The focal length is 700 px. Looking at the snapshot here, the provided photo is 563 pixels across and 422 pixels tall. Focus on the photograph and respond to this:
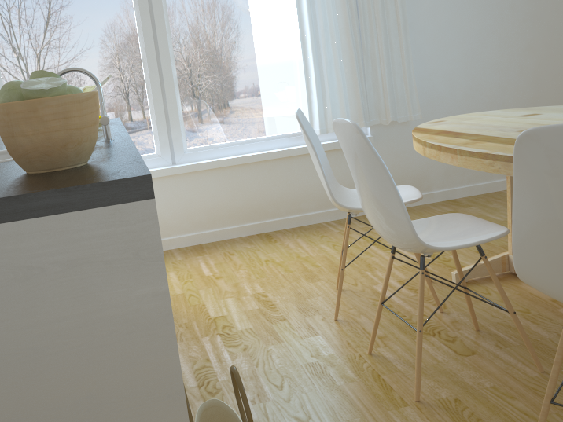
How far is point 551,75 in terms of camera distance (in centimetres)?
509

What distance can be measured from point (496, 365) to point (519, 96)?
310 centimetres

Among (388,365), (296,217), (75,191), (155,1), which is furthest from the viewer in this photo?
(296,217)

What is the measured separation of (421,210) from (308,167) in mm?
828

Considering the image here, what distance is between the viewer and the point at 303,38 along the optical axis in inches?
179

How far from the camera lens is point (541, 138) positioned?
58.3 inches

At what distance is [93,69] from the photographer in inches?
172

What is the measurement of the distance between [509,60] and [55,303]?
4535 mm

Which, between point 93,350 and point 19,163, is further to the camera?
point 19,163

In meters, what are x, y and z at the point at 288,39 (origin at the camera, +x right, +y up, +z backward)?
(0.05, 1.16, -4.66)

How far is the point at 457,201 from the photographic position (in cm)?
496

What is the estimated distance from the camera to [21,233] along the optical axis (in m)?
1.06

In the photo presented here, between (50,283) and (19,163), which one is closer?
(50,283)

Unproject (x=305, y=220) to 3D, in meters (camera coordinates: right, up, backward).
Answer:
(0.16, -0.06, -4.79)

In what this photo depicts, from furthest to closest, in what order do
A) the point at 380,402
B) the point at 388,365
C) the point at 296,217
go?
the point at 296,217
the point at 388,365
the point at 380,402

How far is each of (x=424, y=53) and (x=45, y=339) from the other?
4164 mm

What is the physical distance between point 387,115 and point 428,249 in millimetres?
2654

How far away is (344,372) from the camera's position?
2509 millimetres

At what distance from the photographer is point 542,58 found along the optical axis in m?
5.04

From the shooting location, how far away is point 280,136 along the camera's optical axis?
474 cm

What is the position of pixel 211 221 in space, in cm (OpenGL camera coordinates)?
(-47, -7, -464)

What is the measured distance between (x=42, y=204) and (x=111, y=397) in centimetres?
34

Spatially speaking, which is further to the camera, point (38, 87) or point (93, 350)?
point (38, 87)
